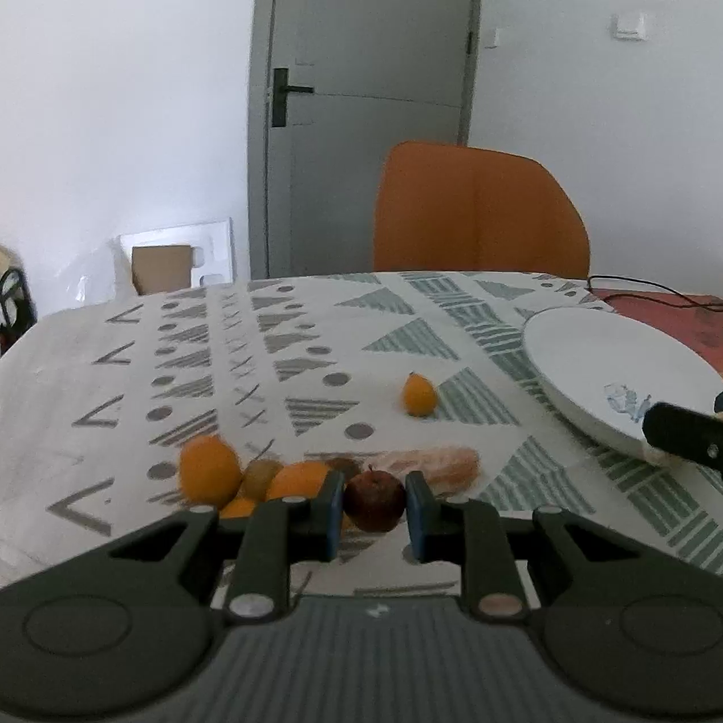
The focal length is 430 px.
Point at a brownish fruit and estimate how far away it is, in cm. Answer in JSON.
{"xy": [373, 495], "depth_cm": 13.2}
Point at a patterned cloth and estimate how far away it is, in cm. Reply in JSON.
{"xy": [60, 459], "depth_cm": 21.8}
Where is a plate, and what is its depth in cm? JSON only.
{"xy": [604, 366], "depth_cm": 34.6}
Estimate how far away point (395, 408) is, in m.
0.29
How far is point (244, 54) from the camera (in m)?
1.14
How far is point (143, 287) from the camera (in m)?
1.45
